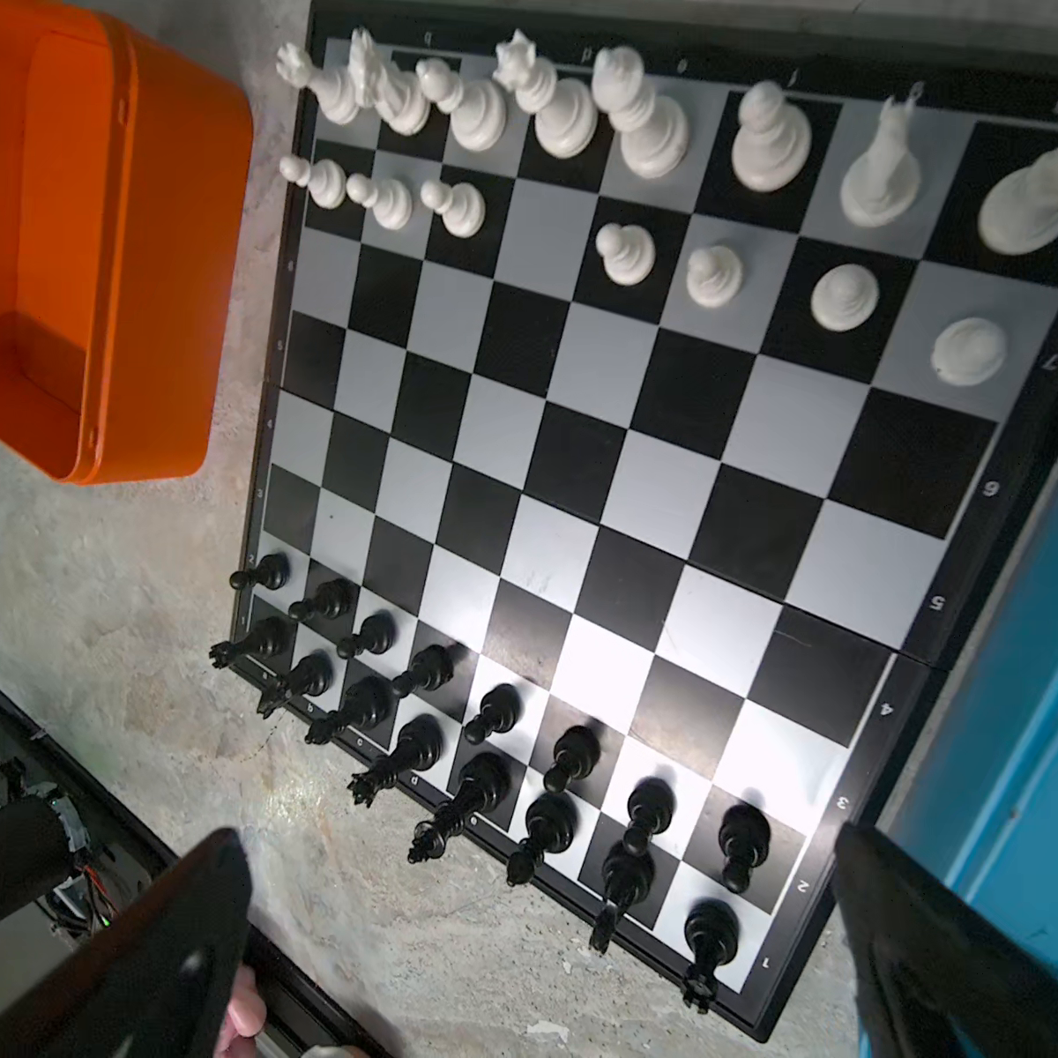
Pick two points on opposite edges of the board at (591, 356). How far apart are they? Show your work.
True size ≈ 27.9 cm
Endpoints: (287, 205), (1004, 561)
Size in pixels = √((1004 − 287)² + (561 − 205)²) = 801 px
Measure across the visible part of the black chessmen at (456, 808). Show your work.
True size ≈ 5.0 cm
Endpoints: (408, 858), (503, 762)
Size in pixels = √((503 − 408)² + (858 − 762)²) = 135 px
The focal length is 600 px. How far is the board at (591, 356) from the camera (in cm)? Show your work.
Distance = focal length × true size ÷ size in pixels = 600 × 27.9 ÷ 801 = 20.9 cm
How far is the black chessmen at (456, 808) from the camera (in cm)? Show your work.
Distance = focal length × true size ÷ size in pixels = 600 × 5.0 ÷ 135 = 22.2 cm
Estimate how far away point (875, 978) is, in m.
0.079
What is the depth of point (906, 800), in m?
0.182
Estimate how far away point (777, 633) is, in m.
0.186
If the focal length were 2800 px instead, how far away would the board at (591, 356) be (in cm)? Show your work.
Distance = focal length × true size ÷ size in pixels = 2800 × 27.9 ÷ 801 = 97.5 cm
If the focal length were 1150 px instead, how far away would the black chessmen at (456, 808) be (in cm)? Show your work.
Distance = focal length × true size ÷ size in pixels = 1150 × 5.0 ÷ 135 = 42.6 cm
